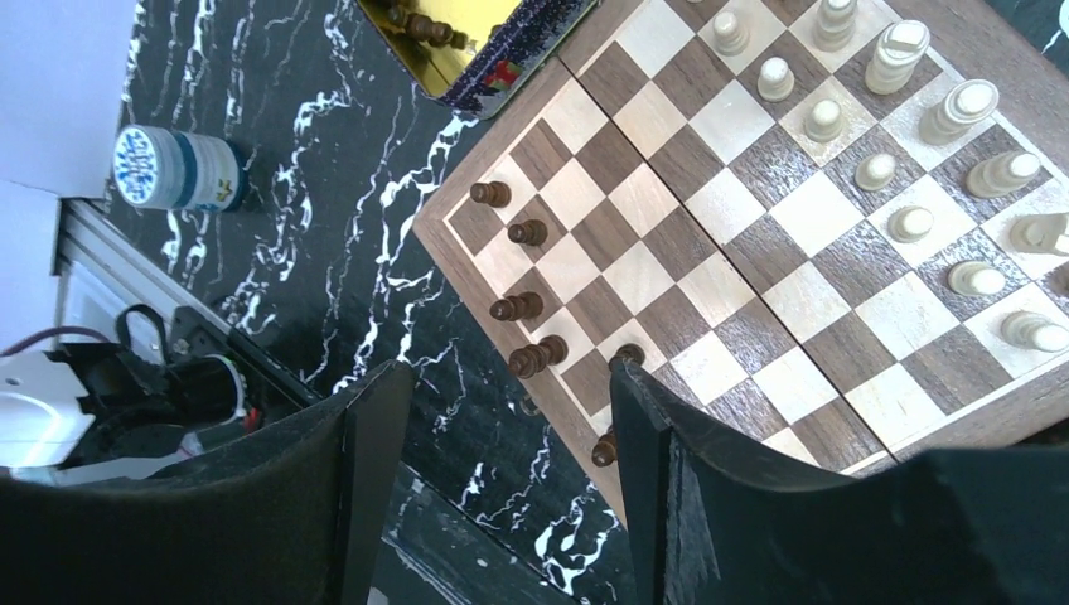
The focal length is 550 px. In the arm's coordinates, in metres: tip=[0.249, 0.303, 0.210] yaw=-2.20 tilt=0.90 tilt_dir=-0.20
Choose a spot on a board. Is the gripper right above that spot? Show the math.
Board: pixel (721, 259)
Going straight down, the gripper lands at: (662, 317)
Gap right in the image: about 0.030 m
Gap up in the image: about 0.032 m
Image right, in the arm's axes = (cos(yaw), sin(yaw)) = (cos(-2.20), sin(-2.20)) = (-0.589, -0.808)
Image up, in the arm's axes = (-sin(yaw), cos(yaw)) = (0.808, -0.589)
Move = gap right * image right + gap up * image up = 0.030 * (-0.589, -0.808) + 0.032 * (0.808, -0.589) = (0.008, -0.043) m
New position = tip + move = (0.249, 0.303) + (0.008, -0.043) = (0.257, 0.260) m
Distance to move = sqrt(0.008^2 + (-0.043)^2) = 0.044 m
Lined up (within 0.02 m)? 0.044 >= 0.02, so no
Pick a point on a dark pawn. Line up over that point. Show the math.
Dark pawn: pixel (517, 308)
Going straight down, the gripper lands at: (662, 317)
Gap right in the image: about -0.075 m
Gap up in the image: about 0.005 m
Image right, in the arm's axes = (cos(yaw), sin(yaw)) = (cos(-2.20), sin(-2.20)) = (-0.589, -0.808)
Image up, in the arm's axes = (-sin(yaw), cos(yaw)) = (0.808, -0.589)
Move = gap right * image right + gap up * image up = -0.075 * (-0.589, -0.808) + 0.005 * (0.808, -0.589) = (0.048, 0.058) m
New position = tip + move = (0.249, 0.303) + (0.048, 0.058) = (0.297, 0.361) m
Distance to move = sqrt(0.048^2 + 0.058^2) = 0.075 m
Lined up already (within 0.02 m)? 0.075 >= 0.02, so no
